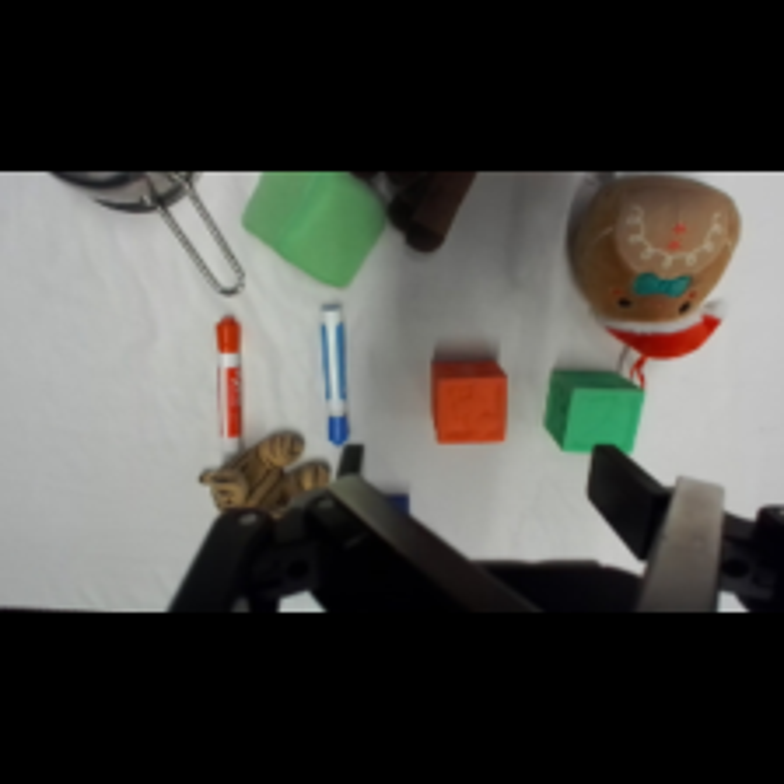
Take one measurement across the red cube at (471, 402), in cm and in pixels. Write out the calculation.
Real size ≈ 5.6 cm
Endpoints: (435, 402), (505, 402)
Size in the image = 505 − 435 = 70 px
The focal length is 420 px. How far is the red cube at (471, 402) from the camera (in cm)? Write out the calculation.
Depth = focal length × real size / size in the image = 420 × 5.6 / 70 = 33.6 cm
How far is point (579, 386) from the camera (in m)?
0.341
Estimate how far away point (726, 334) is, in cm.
36.7
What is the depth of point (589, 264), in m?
0.302
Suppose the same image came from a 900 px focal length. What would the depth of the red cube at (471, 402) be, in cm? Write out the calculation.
Depth = focal length × real size / size in the image = 900 × 5.6 / 70 = 72.0 cm
